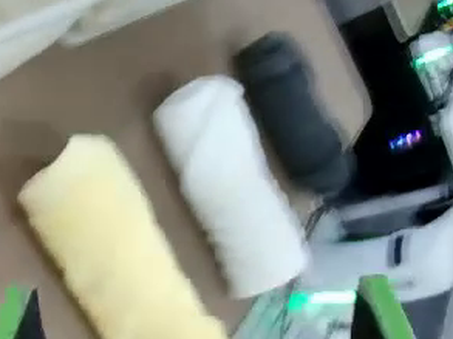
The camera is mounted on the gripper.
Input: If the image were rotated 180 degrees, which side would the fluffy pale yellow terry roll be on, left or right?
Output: right
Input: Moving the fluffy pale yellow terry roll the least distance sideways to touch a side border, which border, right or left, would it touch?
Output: left
